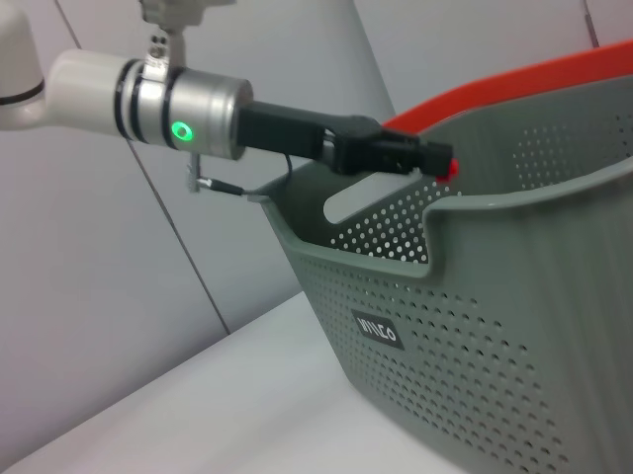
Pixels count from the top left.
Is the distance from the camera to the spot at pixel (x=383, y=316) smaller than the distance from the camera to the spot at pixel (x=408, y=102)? yes
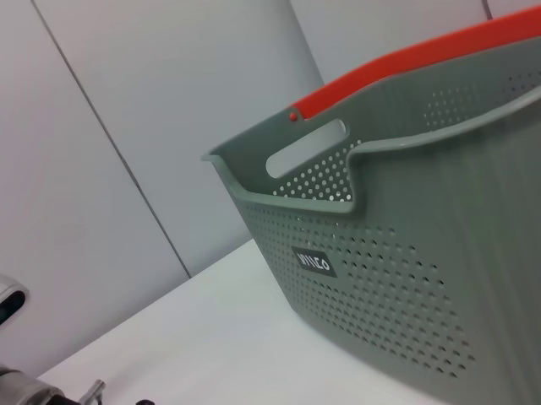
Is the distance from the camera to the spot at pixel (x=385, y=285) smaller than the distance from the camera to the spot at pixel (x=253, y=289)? yes
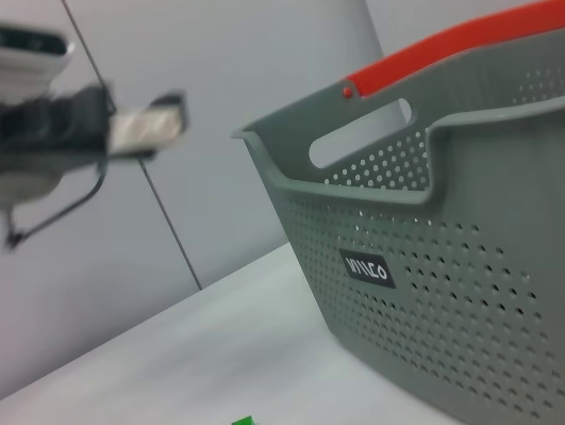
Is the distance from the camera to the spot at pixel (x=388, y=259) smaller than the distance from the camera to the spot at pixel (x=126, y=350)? yes
